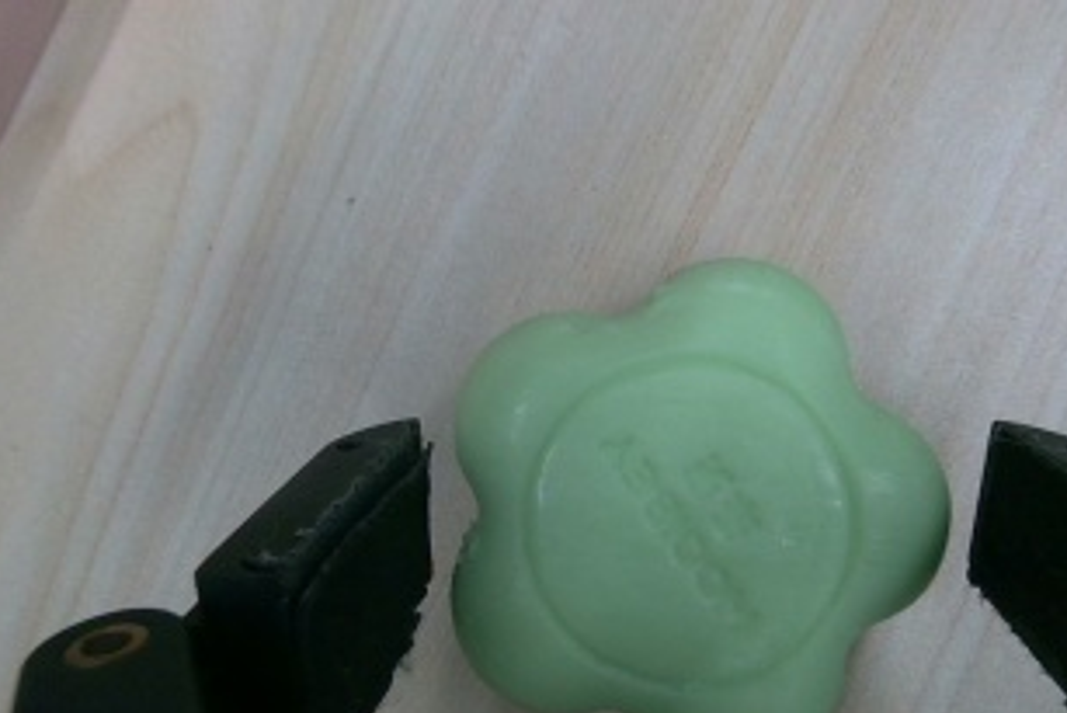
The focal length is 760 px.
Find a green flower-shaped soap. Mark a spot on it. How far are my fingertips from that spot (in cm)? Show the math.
Where the fingertips would meet: at (700, 467), depth ≈ 11.4 cm
Green flower-shaped soap: at (700, 513), depth ≈ 8.8 cm
Forward = object depth - fingertip depth = 8.8 - 11.4 = -2.6 cm
Right of the fingertips ≈ -0.2 cm
Down from the fingertips ≈ 0.4 cm
Distance = √(forward² + right² + down²) = √((-2.6)² + (-0.2)² + 0.4²) = 2.6 cm
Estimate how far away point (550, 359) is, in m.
0.092
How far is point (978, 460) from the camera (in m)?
0.123
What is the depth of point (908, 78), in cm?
12.2
